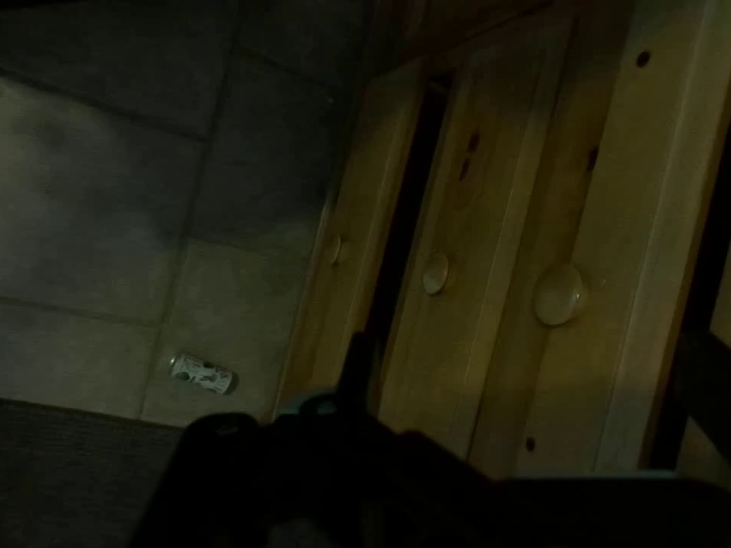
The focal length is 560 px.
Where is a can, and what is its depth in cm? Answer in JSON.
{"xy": [202, 372], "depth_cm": 94.3}
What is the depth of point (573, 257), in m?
0.42
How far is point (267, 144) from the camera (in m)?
0.98
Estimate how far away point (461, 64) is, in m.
0.70
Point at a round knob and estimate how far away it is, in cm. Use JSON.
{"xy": [559, 295], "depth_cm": 42.2}
